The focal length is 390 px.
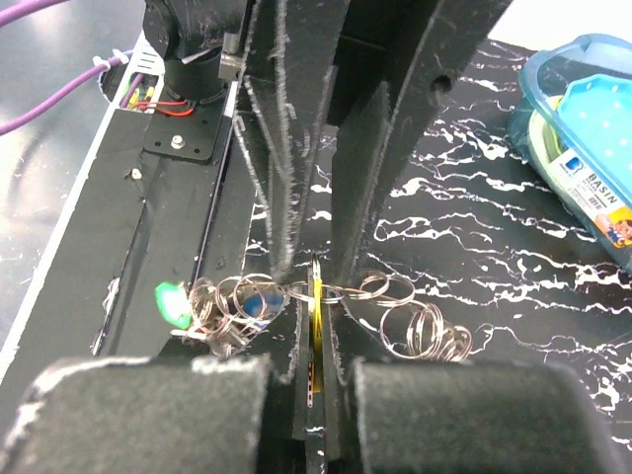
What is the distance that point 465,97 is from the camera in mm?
539

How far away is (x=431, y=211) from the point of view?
442 millimetres

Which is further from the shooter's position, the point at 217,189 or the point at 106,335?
the point at 217,189

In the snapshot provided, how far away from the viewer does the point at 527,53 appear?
2.021 ft

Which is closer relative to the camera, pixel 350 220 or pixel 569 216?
pixel 350 220

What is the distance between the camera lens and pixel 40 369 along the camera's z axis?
0.033 meters

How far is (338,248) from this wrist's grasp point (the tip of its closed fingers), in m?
0.019

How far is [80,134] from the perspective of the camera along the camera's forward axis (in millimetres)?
397

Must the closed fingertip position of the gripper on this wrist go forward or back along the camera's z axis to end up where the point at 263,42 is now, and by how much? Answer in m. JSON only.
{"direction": "back", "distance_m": 0.026}

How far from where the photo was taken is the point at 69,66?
1.411 feet

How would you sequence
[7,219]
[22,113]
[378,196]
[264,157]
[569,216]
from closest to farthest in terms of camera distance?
[378,196], [264,157], [7,219], [22,113], [569,216]

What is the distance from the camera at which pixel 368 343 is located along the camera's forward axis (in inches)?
3.57

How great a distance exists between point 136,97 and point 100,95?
1.48 inches

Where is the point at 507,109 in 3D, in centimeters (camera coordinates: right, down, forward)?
(26.6, -18.8, 54.6)

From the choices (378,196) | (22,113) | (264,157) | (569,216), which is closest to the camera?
(378,196)

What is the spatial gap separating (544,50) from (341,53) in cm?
46.9

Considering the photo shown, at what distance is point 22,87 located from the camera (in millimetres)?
407

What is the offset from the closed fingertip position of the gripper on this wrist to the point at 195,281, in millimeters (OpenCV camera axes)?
(-114, 18, 209)

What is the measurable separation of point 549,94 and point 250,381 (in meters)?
0.617

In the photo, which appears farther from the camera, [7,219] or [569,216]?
[569,216]

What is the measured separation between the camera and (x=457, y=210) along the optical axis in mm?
450

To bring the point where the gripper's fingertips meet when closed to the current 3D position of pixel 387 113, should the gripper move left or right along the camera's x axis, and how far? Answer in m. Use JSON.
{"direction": "right", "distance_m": 0.024}

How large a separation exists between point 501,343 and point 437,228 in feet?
0.444

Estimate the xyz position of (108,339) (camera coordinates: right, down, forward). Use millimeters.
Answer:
(-175, 81, 318)

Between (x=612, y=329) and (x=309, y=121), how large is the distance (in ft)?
1.524

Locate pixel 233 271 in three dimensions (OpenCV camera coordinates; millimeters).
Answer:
(-83, 29, 372)

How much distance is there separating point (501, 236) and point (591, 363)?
15.9 centimetres
